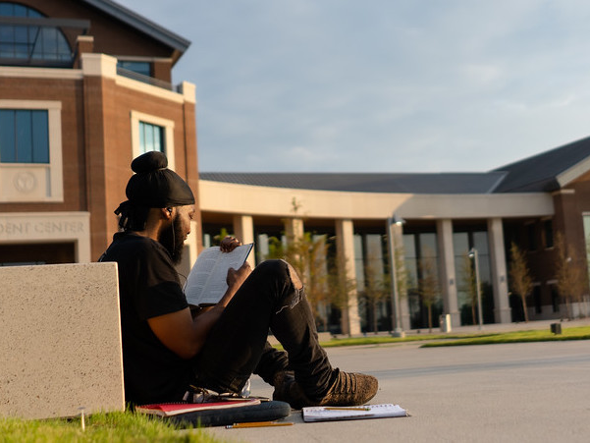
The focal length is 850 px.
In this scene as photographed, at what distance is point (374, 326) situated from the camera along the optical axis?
4974 centimetres

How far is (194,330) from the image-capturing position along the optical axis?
13.9 ft

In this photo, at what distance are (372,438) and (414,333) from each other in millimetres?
38981

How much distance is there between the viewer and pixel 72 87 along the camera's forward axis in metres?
31.6

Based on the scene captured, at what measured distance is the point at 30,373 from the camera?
4.15m

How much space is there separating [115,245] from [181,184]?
470 mm

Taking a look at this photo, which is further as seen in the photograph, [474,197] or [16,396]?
[474,197]

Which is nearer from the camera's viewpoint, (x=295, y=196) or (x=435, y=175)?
(x=295, y=196)

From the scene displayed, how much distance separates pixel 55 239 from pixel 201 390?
27722 millimetres

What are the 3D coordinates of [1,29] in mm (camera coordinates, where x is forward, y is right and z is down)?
(34579, -11748, -7672)

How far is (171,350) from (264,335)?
50 cm

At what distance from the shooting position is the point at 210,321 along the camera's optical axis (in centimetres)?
428

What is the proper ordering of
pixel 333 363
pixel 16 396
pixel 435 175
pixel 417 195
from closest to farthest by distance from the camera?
pixel 16 396, pixel 333 363, pixel 417 195, pixel 435 175

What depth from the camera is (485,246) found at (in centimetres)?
5341

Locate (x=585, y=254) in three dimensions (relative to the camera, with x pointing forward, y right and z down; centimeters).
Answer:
(4941, 1707, 196)

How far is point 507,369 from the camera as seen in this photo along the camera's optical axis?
28.2 ft

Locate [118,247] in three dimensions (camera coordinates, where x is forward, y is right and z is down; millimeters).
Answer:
(4380, -900, 131)

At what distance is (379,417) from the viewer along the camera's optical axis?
4.27 m

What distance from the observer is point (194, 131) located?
34.8 metres

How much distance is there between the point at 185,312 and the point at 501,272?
48.6 metres

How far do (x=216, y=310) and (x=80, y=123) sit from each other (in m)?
28.5

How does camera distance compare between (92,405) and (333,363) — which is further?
(333,363)

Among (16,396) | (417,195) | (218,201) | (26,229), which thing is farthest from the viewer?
(417,195)
